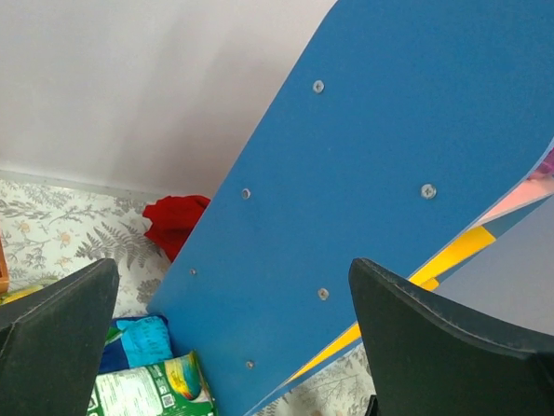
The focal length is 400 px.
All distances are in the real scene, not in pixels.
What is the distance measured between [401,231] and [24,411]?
0.274 meters

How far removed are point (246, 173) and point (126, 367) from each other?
10.26 inches

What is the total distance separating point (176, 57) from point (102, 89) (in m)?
0.120

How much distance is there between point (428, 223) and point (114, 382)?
0.344 m

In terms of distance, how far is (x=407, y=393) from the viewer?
0.336 ft

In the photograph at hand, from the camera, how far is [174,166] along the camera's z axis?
73.6 centimetres

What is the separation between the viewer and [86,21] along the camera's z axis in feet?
1.647

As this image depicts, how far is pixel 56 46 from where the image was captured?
508 millimetres

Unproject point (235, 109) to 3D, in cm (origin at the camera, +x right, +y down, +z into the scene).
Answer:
(-7.4, -17.1, 69.4)

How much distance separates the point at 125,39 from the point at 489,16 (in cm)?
45.4

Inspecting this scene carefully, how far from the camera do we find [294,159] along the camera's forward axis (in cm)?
37.0

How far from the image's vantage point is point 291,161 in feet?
1.222

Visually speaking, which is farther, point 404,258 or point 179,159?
point 179,159

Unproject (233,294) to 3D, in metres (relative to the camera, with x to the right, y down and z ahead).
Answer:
(-0.049, 0.095, 0.437)

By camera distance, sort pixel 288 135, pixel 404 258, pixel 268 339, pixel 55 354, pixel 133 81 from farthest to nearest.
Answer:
pixel 133 81 → pixel 268 339 → pixel 288 135 → pixel 404 258 → pixel 55 354

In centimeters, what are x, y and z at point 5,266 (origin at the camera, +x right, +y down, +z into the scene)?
(-32.6, 7.0, 44.9)

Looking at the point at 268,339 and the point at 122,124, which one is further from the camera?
the point at 122,124

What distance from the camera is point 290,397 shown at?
596 mm

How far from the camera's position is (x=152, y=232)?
2.148 ft

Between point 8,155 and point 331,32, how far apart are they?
53.6 cm

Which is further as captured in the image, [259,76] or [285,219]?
[259,76]

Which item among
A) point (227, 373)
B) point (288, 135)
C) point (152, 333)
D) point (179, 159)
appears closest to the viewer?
point (288, 135)

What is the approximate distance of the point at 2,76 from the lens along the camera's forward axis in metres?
0.509
